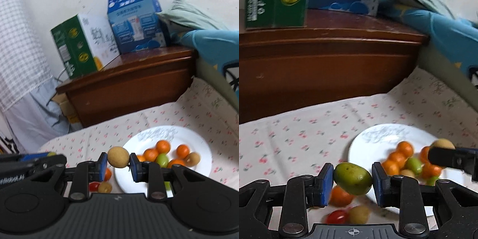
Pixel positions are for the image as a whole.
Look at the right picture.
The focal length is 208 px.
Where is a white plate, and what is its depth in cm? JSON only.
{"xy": [376, 140], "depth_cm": 38.3}
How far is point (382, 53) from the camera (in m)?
0.474
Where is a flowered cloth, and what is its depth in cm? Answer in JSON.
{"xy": [242, 148], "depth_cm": 32.1}
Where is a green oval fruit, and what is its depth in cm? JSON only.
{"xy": [353, 178], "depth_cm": 13.8}
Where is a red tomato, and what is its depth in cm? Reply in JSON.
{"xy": [336, 217], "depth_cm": 24.4}
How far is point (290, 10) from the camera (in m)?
0.327
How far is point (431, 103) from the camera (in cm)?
46.8
